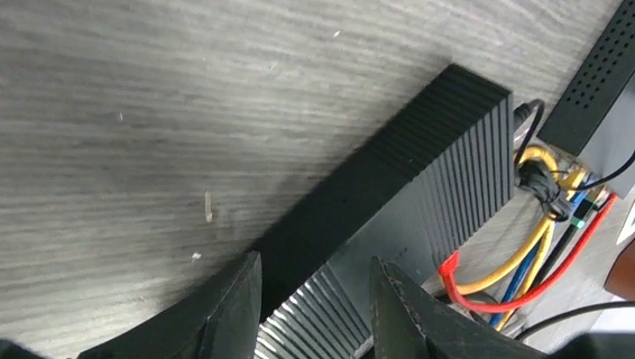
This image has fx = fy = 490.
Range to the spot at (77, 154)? Somewhere near 11.2 centimeters.
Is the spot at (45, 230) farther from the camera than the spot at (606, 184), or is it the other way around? Farther: the spot at (606, 184)
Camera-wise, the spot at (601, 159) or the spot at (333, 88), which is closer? The spot at (333, 88), I think.
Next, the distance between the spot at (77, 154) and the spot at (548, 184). About 23.6 centimeters, straight-line.
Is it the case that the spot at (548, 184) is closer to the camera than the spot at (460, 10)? No.
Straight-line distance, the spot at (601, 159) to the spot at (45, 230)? The distance is about 28.5 centimeters.
